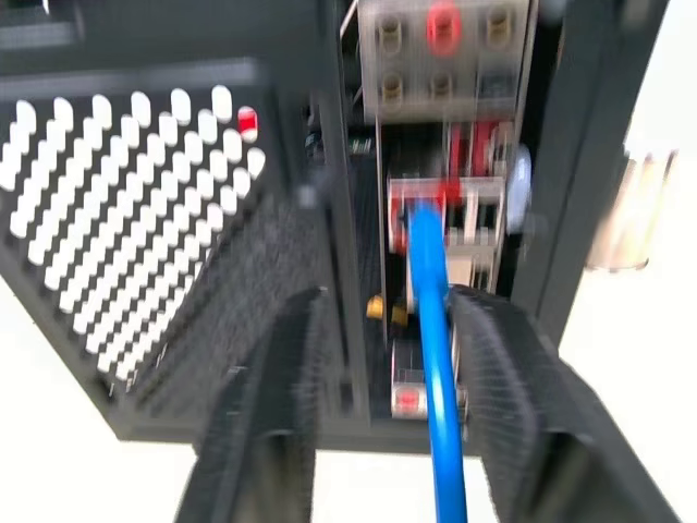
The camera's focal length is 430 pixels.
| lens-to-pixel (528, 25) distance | 9.6 centimetres. |
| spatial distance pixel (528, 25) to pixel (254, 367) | 9.4 centimetres. |
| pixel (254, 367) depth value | 7.0 centimetres. |
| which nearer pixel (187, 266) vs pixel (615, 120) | Pixel (615, 120). |
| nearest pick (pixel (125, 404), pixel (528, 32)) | Pixel (528, 32). |
